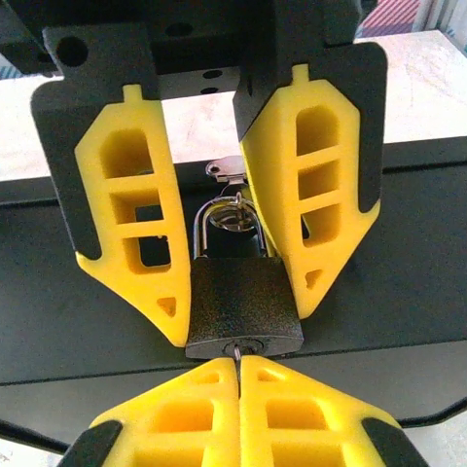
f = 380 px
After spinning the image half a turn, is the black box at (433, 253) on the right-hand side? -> no
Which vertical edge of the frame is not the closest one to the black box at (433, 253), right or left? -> left
